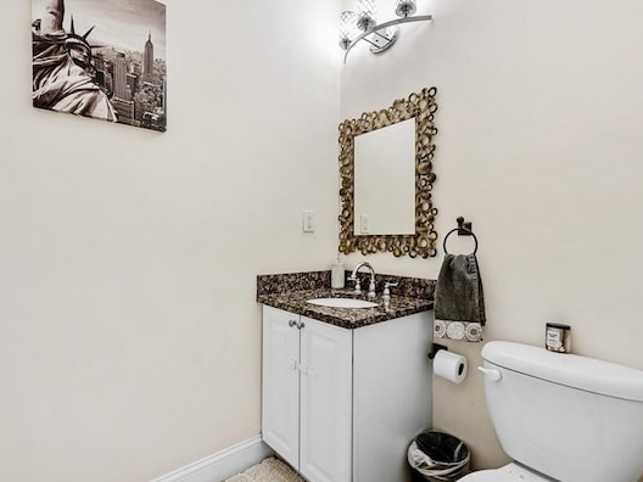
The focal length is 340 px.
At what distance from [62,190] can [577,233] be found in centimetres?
179

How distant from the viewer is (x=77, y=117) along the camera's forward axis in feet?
4.11

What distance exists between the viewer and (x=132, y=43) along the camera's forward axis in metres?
1.35

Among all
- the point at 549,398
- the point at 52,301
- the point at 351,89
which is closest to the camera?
the point at 549,398

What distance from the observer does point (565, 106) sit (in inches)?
45.7

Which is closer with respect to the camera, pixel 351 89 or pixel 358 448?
pixel 358 448

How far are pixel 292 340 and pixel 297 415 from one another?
0.31 m

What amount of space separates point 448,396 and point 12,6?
85.9 inches

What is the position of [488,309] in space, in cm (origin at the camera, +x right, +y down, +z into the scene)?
(68, 28, 137)

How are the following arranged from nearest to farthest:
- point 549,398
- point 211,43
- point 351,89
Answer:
point 549,398 → point 211,43 → point 351,89

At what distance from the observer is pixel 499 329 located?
1.34 m

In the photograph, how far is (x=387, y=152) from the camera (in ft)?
5.74

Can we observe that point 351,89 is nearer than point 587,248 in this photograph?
No

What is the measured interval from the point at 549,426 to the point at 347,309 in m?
0.75

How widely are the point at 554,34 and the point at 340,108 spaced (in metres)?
1.11

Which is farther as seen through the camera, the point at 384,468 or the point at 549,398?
the point at 384,468

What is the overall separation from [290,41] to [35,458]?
2078 millimetres

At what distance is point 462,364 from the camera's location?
1.37 metres

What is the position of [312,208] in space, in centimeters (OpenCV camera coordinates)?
(-5, -18, 192)

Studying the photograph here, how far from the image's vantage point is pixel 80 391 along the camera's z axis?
127 centimetres

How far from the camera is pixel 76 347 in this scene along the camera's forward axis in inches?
49.6

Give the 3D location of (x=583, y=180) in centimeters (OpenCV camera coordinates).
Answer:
(88, -20, 112)

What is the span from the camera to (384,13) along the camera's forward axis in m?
1.76
